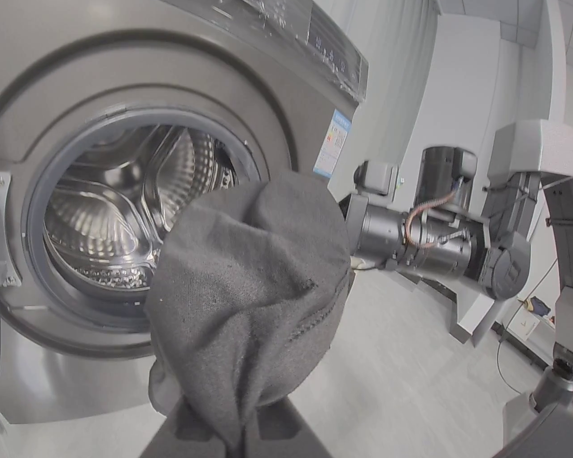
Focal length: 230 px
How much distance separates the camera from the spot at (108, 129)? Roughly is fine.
0.16m

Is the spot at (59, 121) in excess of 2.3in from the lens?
yes

